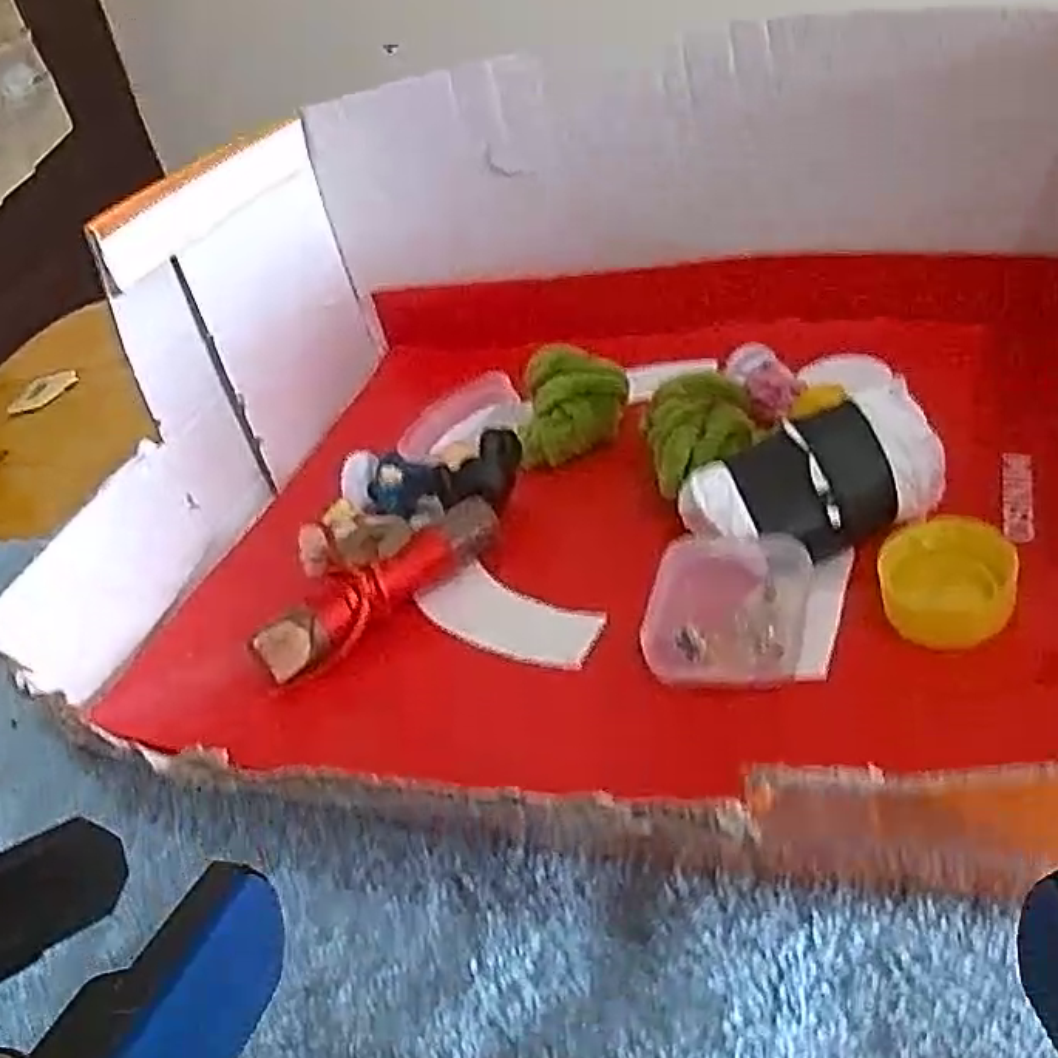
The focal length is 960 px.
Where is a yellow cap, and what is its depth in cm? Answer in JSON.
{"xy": [947, 576], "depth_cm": 20.0}
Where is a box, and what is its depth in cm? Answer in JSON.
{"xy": [1000, 206], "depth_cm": 25.8}
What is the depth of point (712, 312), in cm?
31.3
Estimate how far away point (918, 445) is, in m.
0.22
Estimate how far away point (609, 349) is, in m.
0.32
